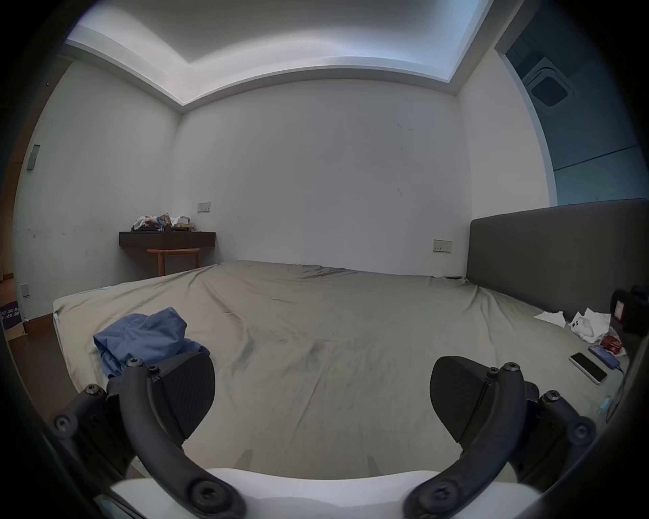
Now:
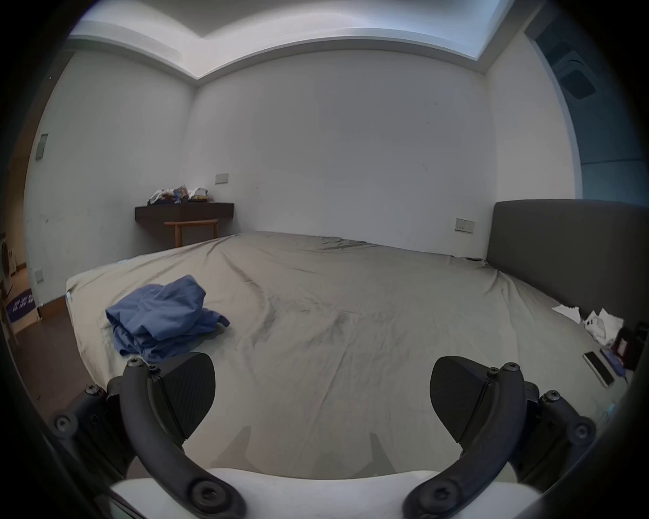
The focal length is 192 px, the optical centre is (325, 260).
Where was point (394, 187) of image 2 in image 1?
[371, 213]
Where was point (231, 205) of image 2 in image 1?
[213, 234]
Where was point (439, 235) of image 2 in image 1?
[418, 257]
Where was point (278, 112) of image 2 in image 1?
[258, 141]
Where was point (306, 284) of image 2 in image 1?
[284, 314]
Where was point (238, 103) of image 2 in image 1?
[221, 131]
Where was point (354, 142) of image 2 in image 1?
[332, 171]
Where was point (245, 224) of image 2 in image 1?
[226, 253]
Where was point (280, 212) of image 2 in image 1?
[261, 242]
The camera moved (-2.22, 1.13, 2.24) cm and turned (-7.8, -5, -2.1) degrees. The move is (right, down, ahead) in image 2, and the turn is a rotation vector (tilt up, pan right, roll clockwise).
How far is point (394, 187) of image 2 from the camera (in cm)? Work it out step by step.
Same point in image 1: (371, 213)
Lens distortion: too large to triangulate
Depth by eye ~ 132.1 cm
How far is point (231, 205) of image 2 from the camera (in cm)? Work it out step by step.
Same point in image 1: (213, 234)
Lens distortion: too large to triangulate
Depth by eye ~ 163.3 cm
